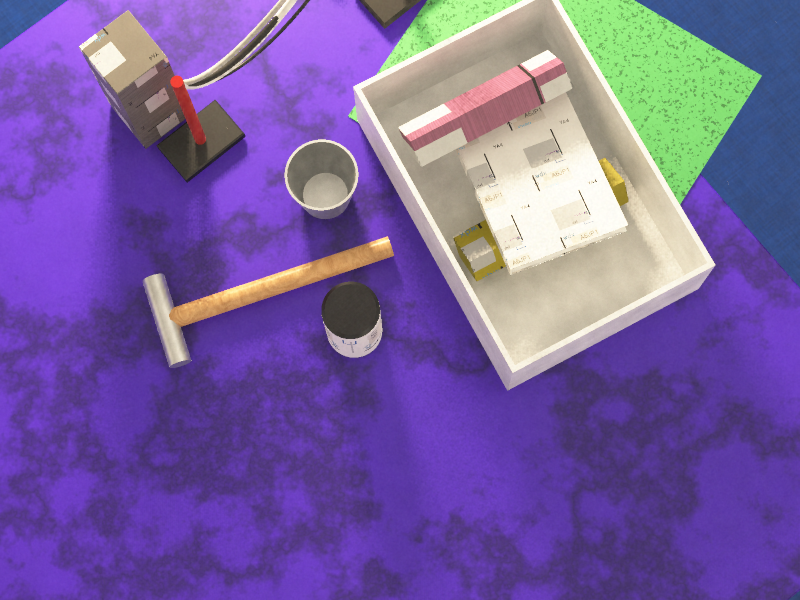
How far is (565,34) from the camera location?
200.4 centimetres

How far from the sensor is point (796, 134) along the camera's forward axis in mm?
2893

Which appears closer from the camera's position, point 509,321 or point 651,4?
point 509,321

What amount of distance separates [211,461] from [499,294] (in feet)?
1.290

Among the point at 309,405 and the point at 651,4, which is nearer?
the point at 309,405

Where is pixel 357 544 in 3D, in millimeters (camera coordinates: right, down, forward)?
(-49, 283, 1971)

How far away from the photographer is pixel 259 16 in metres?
2.113

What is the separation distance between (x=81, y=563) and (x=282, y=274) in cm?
40.9

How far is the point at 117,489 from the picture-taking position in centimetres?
198.8

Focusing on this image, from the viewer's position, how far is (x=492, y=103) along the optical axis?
1.950 m

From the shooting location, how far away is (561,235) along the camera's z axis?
194.2 centimetres

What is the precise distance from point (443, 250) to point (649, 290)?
27.0cm

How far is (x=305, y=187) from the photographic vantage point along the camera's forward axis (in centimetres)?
206.1

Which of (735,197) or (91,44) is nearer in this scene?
(91,44)

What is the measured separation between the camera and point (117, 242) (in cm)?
205.3

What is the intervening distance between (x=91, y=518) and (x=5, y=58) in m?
0.581

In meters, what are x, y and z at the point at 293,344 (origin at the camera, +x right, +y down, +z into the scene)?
(-0.127, 0.053, 2.023)
